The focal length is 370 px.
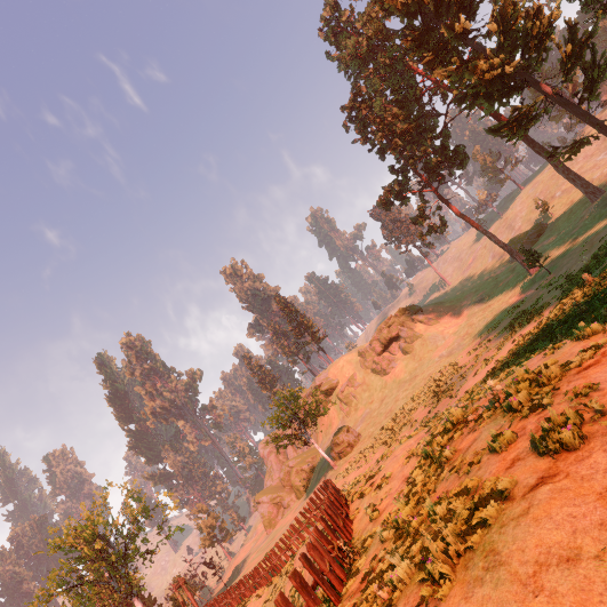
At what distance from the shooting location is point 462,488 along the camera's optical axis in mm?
6225

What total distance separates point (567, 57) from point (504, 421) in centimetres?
3484

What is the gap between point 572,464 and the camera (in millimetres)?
4672

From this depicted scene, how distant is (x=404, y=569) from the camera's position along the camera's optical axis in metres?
5.52

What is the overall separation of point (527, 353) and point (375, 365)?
3501 centimetres

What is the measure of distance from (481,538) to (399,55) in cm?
4925

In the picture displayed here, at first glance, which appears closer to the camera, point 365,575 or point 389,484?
point 365,575

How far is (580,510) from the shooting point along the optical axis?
155 inches

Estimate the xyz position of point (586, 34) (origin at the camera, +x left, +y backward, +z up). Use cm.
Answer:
(-2337, -2980, 2189)

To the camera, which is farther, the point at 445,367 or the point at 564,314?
the point at 445,367

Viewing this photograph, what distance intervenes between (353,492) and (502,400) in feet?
29.7

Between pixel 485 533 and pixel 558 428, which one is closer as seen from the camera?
pixel 485 533

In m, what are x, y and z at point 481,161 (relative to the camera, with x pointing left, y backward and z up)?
(-38.47, -77.57, 29.97)

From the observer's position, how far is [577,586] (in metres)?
3.22

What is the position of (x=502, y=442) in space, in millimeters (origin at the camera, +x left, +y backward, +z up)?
(-3668, -6318, -2569)

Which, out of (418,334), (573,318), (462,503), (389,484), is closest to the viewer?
(462,503)

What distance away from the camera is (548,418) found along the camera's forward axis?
567 cm

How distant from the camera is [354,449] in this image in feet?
125

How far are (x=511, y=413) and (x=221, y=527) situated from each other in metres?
70.4

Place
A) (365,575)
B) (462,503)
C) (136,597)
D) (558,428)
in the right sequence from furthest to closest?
(136,597)
(365,575)
(462,503)
(558,428)

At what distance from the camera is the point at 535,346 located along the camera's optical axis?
56.4 feet

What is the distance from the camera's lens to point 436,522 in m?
6.19

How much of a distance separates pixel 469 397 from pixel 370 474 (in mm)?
6608
